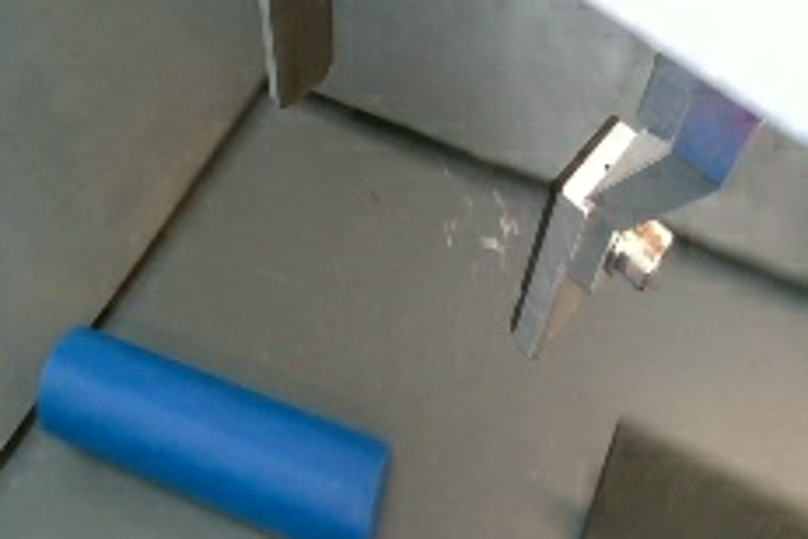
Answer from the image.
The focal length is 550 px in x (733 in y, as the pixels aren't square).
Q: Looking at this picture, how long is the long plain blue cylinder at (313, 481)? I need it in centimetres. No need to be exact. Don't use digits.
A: fifteen centimetres
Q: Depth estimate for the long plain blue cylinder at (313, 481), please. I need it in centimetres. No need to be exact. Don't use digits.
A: twenty-one centimetres
